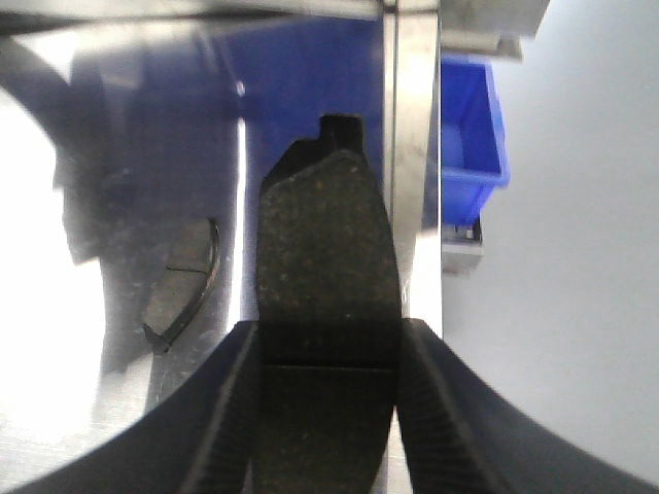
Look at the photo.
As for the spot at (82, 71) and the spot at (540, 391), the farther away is the spot at (540, 391).
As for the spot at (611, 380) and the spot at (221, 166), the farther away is the spot at (611, 380).
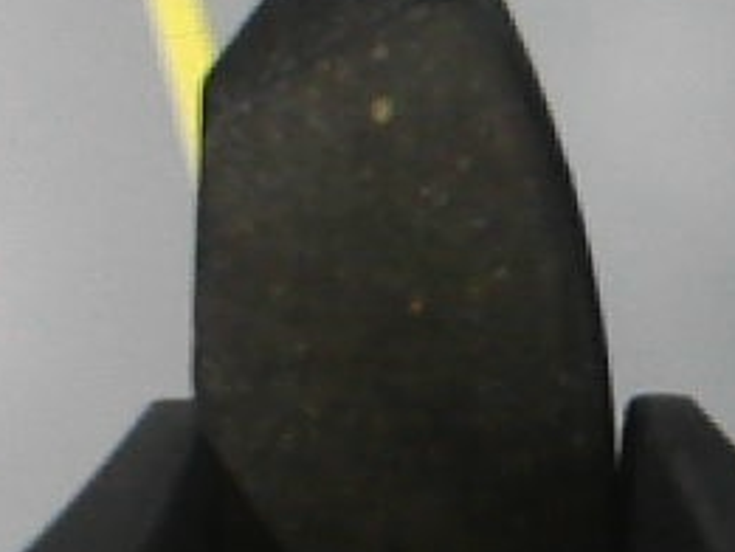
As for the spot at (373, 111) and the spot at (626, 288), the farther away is the spot at (626, 288).
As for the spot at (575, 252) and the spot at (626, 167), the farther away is the spot at (626, 167).
